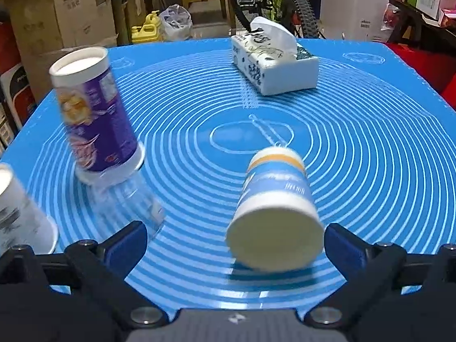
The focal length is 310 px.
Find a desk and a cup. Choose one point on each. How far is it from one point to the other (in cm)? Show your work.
Desk: pixel (401, 147), depth ~ 33.1 cm
Cup: pixel (275, 209), depth ~ 18.7 cm
Offset in the image plane ~ 17.9 cm
Depth offset = 33.1 - 18.7 = 14.4 cm
Straight-line distance = sqrt(offset in the image plane**2 + depth offset**2) = sqrt(17.9**2 + 14.4**2) = 23.0 cm
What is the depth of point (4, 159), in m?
0.324
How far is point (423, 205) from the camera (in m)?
0.262
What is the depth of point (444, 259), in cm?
7.4
